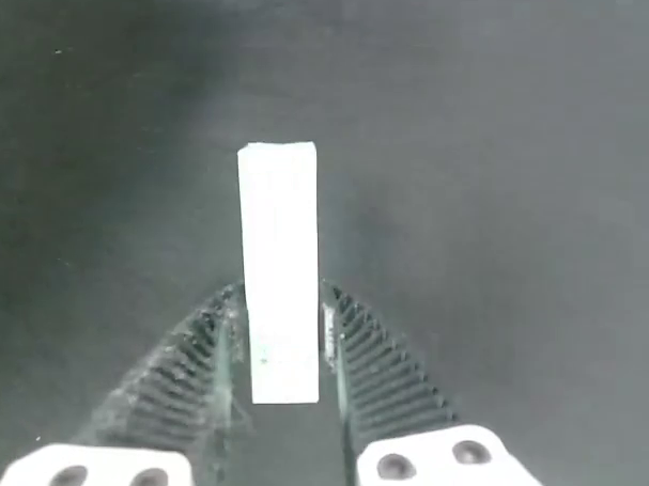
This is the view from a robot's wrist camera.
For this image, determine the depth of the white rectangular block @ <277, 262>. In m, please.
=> About 0.124 m
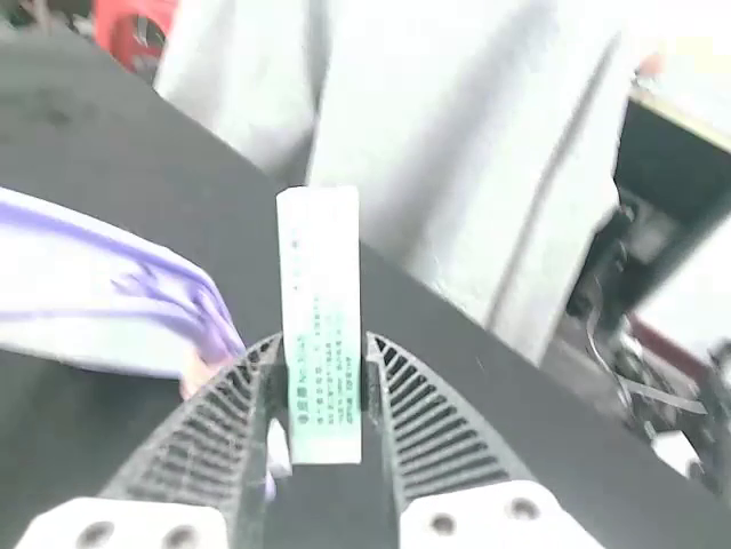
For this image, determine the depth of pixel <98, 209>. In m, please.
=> About 0.438 m
